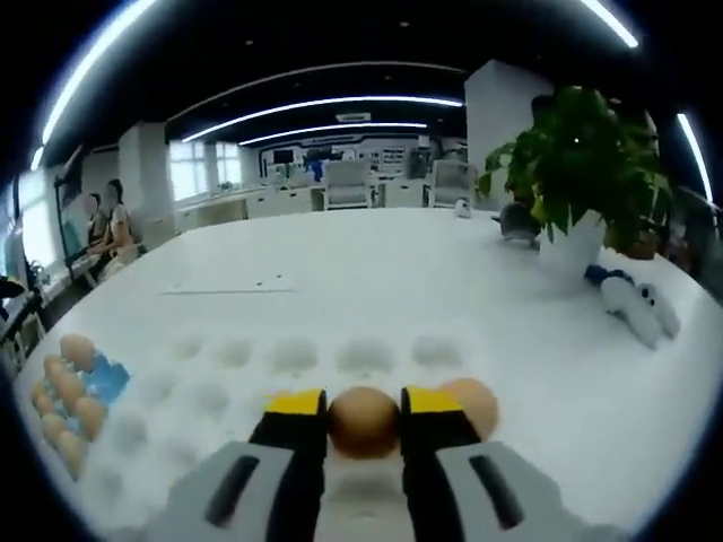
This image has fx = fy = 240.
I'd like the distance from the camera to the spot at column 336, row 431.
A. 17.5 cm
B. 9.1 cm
B
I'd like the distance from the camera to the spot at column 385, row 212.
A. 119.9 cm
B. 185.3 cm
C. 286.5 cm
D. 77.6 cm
D
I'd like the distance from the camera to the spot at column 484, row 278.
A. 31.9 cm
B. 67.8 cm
A
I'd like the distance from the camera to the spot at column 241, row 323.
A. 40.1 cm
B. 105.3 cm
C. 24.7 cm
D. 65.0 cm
C
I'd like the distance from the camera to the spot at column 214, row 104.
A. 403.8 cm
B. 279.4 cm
B
